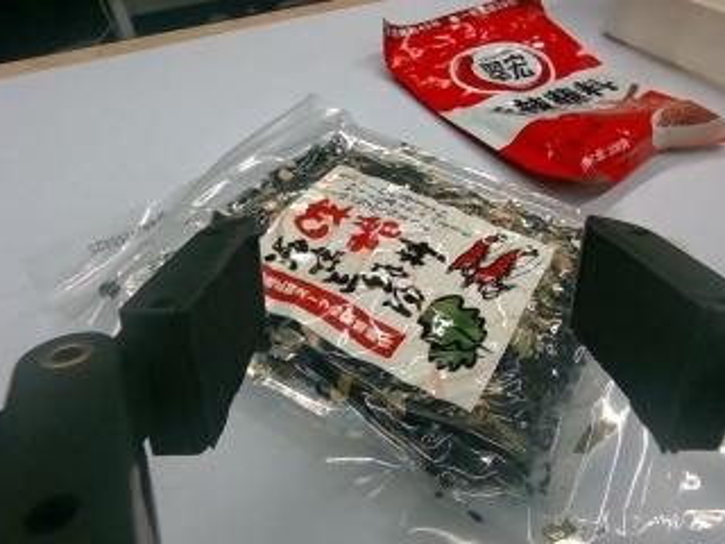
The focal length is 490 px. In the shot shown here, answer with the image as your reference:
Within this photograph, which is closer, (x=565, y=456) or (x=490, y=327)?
(x=565, y=456)

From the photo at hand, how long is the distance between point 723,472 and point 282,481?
0.15 metres

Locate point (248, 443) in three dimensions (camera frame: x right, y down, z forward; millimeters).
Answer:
(-38, 57, 165)

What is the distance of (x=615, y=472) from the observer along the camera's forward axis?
162mm

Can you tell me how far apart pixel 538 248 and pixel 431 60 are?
0.20 meters

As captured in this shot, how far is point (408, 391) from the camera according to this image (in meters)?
0.17

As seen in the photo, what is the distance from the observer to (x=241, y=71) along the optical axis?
37.2cm

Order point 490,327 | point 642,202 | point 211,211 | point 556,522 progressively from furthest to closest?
point 642,202
point 211,211
point 490,327
point 556,522

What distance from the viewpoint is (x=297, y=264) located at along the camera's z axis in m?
0.21

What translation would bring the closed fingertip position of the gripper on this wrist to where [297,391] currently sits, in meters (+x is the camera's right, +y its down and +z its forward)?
(-0.033, 0.046, 0.067)

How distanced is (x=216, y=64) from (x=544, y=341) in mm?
322

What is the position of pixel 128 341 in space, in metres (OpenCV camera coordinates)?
(-0.035, 0.010, 0.076)

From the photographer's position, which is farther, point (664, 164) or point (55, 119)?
point (55, 119)

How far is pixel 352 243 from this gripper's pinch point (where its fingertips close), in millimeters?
116

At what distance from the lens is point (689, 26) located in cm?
35.1

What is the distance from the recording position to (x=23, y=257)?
9.31 inches

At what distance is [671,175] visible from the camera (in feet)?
0.93

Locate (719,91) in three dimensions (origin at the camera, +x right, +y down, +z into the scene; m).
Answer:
(0.271, -0.137, 0.356)

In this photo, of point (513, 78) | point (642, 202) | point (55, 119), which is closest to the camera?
point (642, 202)

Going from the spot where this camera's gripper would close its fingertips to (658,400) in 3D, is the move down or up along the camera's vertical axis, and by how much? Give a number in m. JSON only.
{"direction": "down", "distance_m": 0.027}

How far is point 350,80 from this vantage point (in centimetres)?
36.3

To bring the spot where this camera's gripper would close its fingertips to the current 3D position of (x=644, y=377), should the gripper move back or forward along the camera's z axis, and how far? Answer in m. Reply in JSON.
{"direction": "back", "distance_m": 0.022}

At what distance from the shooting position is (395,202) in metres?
0.24

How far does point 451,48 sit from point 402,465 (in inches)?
12.79

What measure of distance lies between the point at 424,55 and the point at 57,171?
0.843 ft

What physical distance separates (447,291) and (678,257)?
0.12m
